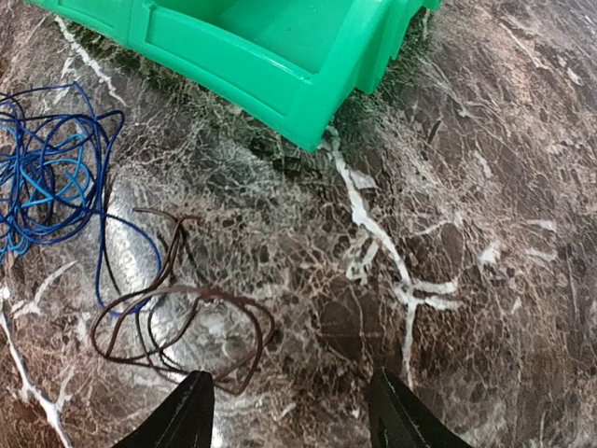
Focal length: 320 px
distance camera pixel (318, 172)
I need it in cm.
The camera is 15.0cm from pixel (318, 172).
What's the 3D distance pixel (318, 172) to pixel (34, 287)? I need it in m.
The distance is about 0.182m.
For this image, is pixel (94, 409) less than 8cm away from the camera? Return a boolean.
False
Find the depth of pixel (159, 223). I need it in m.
I'd estimate 0.151m.
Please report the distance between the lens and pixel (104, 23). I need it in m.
Somewhere near 0.141m.
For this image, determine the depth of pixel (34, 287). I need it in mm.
I'd estimate 150mm.
